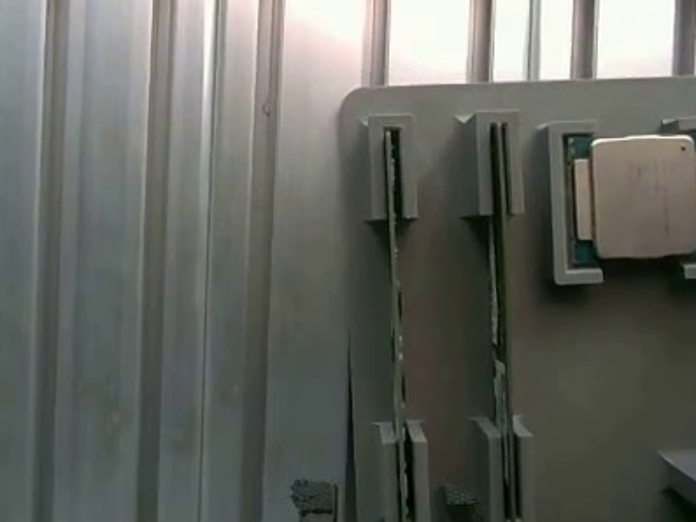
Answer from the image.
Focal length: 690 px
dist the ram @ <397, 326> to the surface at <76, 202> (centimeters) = 13
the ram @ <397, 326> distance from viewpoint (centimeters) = 24
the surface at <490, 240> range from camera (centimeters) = 24
